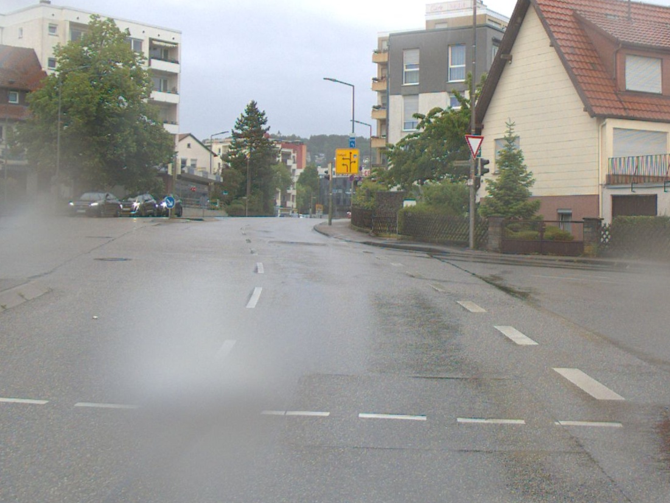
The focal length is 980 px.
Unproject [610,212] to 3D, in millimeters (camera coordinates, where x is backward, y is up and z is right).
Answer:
(-31869, 1225, 9116)

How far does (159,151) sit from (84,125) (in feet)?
25.4

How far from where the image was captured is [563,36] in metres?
33.7

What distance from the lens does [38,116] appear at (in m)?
72.1

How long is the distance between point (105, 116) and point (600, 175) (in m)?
48.1

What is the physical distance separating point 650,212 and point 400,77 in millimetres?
36145

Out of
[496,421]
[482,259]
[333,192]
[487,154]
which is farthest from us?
[333,192]

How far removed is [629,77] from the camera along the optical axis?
33.1 meters

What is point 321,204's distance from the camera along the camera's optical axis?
2479 inches

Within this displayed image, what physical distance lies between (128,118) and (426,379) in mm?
67787

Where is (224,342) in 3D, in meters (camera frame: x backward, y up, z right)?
(-10.63, -0.91, -1.17)

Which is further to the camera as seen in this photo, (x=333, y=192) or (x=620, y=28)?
(x=333, y=192)

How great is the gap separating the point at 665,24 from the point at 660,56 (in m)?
3.81

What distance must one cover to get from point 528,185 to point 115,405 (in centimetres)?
2597

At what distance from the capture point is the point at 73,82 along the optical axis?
7067 cm

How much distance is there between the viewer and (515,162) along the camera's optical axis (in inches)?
1257

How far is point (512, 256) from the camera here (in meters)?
28.3

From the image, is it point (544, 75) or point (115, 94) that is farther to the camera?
point (115, 94)

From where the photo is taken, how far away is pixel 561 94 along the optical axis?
3385 centimetres

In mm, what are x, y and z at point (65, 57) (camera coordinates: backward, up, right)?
(-73269, 13557, -19647)

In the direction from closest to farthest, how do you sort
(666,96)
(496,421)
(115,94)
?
(496,421), (666,96), (115,94)

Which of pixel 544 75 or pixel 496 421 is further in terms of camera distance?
pixel 544 75

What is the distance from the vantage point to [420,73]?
63.5 metres
